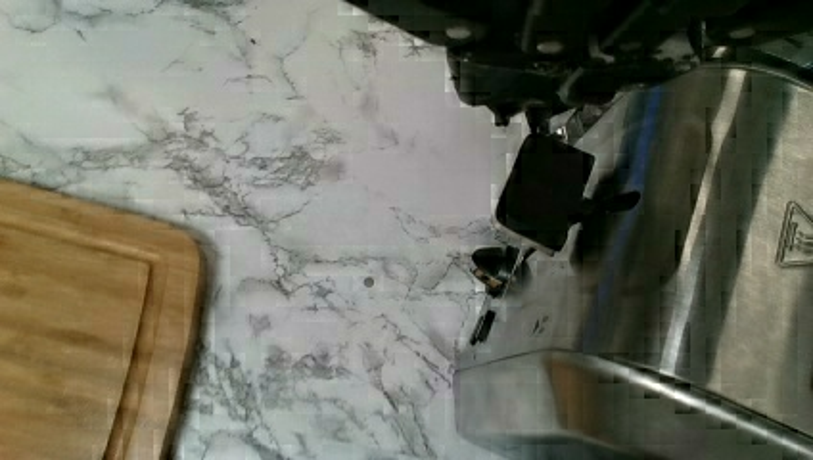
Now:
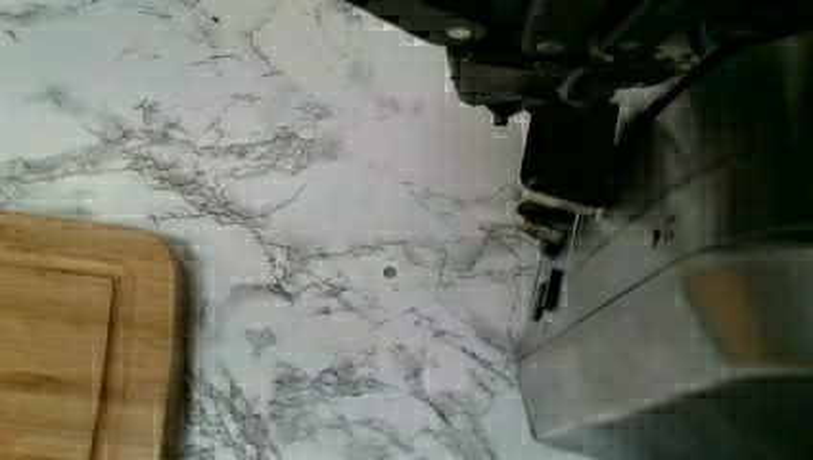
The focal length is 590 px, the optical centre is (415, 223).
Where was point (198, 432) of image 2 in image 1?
[202, 391]
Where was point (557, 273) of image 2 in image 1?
[490, 313]
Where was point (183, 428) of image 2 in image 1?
[190, 387]
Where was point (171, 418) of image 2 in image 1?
[183, 380]
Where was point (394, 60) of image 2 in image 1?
[399, 98]
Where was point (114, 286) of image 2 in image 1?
[150, 270]
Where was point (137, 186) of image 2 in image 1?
[174, 184]
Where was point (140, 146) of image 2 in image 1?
[180, 149]
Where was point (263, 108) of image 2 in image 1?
[285, 127]
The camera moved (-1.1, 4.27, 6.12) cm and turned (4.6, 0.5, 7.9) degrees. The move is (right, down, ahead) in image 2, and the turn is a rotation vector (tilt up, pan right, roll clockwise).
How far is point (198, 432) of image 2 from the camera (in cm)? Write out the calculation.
Match in image 1: (202, 391)
Lens distortion: small
Without the rotation = (202, 391) rotated by (-4.6, -0.5, -7.9) degrees = (219, 473)
Shift in y = 473 - 432 = 41 px
Pixels from centre = 473 - 223 = 250 px
Depth = (focal length × move down - pixels from centre × move ahead) / shift = (590 × 4.27 - 250 × 6.12) / 41 = (2519.3 - 1530) / 41 = 989.3 / 41 = 24.1 cm
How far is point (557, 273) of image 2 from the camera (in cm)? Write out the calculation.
Match in image 1: (490, 313)
Lens distortion: small
Without the rotation = (490, 313) rotated by (-4.6, -0.5, -7.9) degrees = (501, 351)
Shift in y = 351 - 273 = 78 px
Pixels from centre = 351 - 223 = 128 px
Depth = (focal length × move down - pixels from centre × move ahead) / shift = (590 × 4.27 - 128 × 6.12) / 78 = (2519.3 - 783.36) / 78 = 1735.94 / 78 = 22.3 cm
